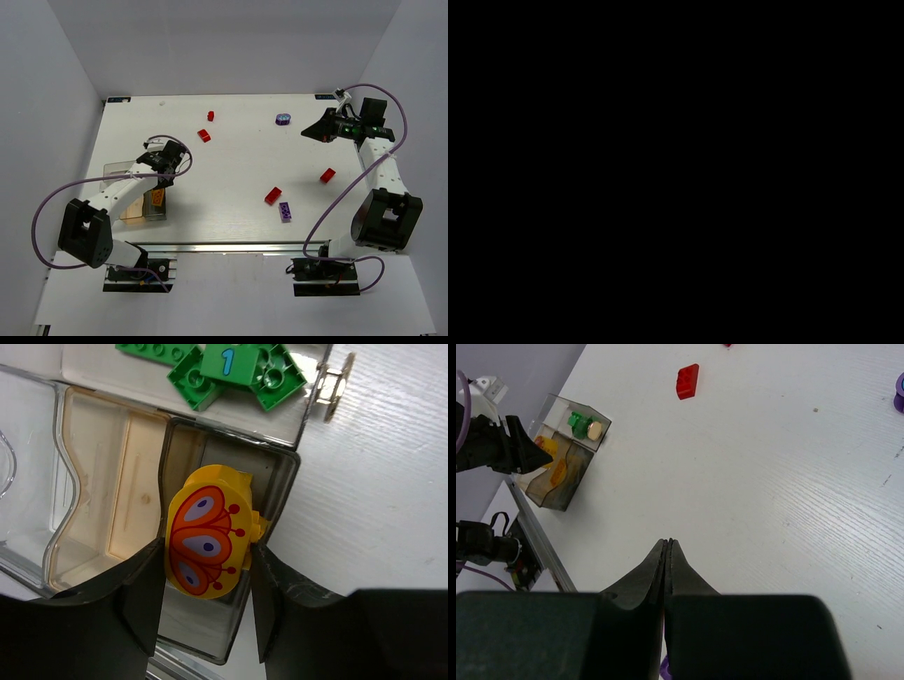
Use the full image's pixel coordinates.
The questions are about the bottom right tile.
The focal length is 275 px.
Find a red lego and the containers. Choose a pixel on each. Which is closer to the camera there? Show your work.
Red lego: pixel (688, 380), depth: about 48.5 cm
Containers: pixel (568, 449), depth: about 59.2 cm
Compare the depths: 48.5 < 59.2
Answer: red lego
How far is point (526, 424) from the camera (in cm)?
83.1
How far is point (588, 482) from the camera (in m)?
0.613
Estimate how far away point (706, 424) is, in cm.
45.9
